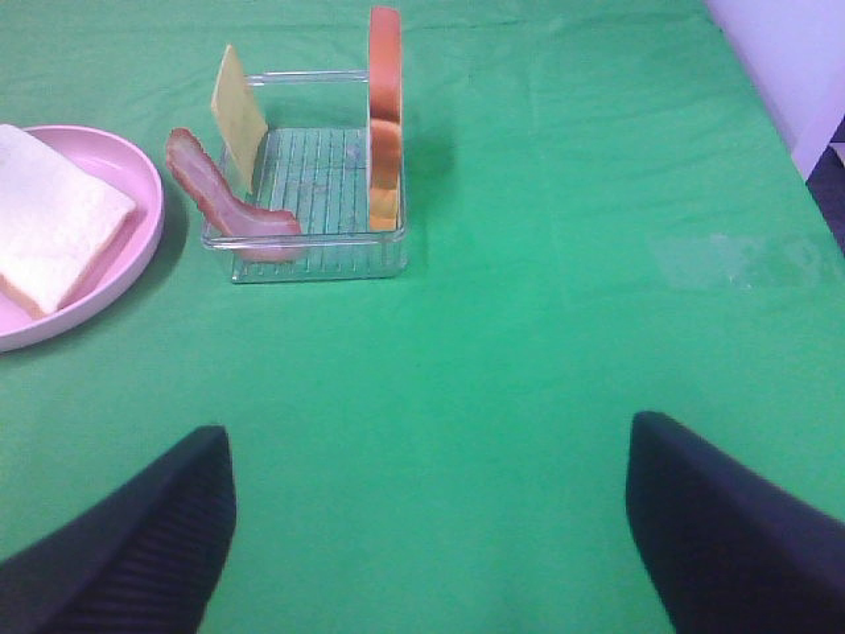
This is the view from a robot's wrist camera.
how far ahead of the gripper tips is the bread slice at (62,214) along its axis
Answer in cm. 35.7
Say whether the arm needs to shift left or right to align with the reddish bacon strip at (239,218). left
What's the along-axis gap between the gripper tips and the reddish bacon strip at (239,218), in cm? 33.7
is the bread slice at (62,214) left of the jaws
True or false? true
